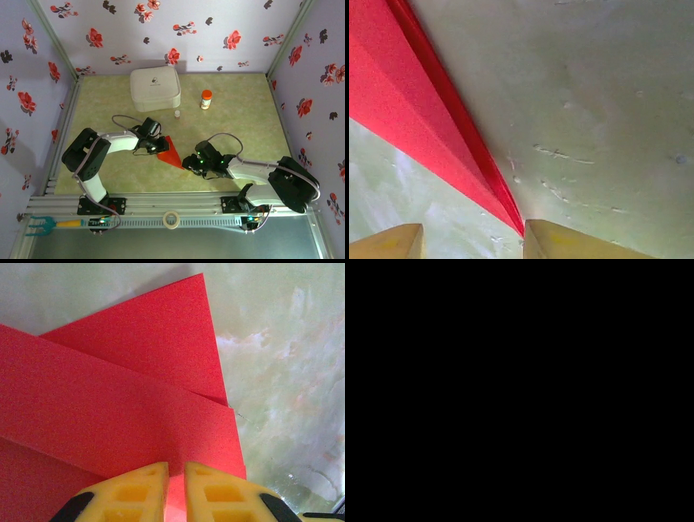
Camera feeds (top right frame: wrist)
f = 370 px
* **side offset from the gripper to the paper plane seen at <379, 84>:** 0.034 m left
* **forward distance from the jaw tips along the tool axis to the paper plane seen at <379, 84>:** 0.055 m
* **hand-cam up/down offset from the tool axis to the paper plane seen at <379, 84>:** 0.019 m up
